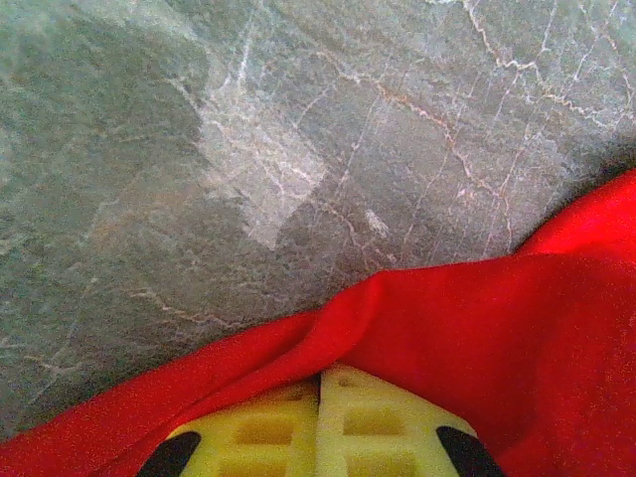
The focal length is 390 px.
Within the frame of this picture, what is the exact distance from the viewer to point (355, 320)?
0.080 metres

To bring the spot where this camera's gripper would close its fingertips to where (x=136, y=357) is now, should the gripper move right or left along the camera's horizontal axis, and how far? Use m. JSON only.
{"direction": "left", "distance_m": 0.034}

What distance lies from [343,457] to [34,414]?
2.14 inches

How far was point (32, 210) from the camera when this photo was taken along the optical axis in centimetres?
5.9

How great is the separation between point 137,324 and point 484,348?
6.3 centimetres

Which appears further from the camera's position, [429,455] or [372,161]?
[372,161]

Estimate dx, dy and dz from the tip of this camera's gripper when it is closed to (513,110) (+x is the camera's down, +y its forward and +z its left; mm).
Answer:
(-66, 2, -48)

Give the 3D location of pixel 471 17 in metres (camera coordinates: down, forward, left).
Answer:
(-0.047, 0.083, -0.034)

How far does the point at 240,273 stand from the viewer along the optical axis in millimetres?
77

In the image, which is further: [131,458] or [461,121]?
[461,121]

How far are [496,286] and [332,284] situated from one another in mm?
33

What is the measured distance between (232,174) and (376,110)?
0.032 meters

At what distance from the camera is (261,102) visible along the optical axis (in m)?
0.069

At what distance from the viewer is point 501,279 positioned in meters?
0.074

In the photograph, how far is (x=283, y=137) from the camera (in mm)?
73

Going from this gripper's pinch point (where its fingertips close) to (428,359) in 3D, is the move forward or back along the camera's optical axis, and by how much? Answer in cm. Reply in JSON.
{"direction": "back", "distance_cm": 1.9}

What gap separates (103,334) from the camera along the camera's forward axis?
0.226 ft

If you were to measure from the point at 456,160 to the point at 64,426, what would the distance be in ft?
0.309

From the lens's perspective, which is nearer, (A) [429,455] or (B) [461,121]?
(A) [429,455]

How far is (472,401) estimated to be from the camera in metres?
0.068

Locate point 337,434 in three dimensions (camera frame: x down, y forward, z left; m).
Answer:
(0.031, 0.062, -0.004)

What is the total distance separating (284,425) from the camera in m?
0.068

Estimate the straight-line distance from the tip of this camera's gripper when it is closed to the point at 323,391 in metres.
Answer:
0.017

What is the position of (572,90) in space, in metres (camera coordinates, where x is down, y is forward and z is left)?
(-0.039, 0.103, -0.069)
